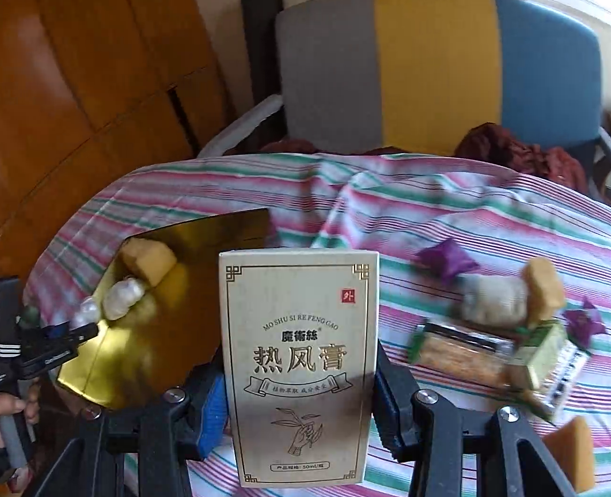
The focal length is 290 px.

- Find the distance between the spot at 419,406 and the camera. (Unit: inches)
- 2.8 inches
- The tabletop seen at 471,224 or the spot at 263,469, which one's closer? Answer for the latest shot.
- The spot at 263,469
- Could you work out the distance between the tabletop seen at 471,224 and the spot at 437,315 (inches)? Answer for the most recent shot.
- 5.8 inches
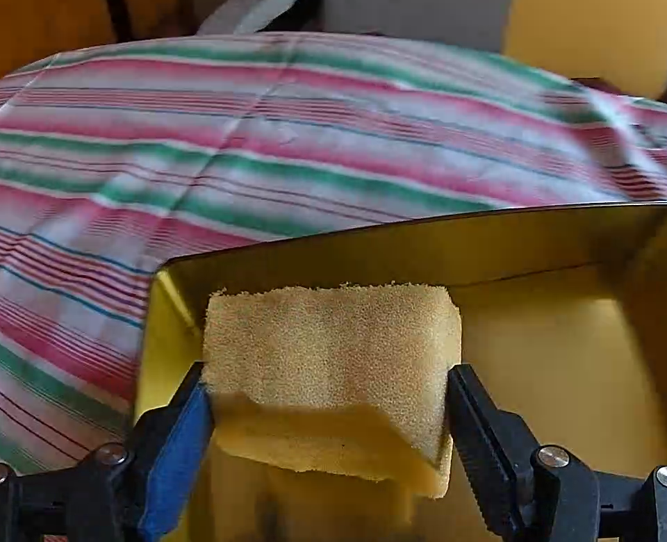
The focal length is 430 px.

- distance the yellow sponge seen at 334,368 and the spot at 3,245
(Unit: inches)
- 10.8 inches
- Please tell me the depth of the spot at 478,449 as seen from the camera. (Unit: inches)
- 3.2 inches
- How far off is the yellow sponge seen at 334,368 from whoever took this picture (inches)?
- 4.4 inches
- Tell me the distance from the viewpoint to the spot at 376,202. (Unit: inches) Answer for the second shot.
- 9.9 inches
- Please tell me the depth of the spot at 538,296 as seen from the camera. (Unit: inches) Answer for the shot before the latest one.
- 8.5 inches
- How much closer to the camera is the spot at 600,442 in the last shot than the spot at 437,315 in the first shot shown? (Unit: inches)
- 4.5 inches
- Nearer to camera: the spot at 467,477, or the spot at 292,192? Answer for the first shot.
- The spot at 467,477
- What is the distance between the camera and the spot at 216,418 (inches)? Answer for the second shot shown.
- 4.3 inches
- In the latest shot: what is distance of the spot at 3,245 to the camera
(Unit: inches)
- 9.5 inches
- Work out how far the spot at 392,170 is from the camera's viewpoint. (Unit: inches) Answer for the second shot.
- 10.6 inches
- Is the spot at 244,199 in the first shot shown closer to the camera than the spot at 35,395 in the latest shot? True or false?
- False
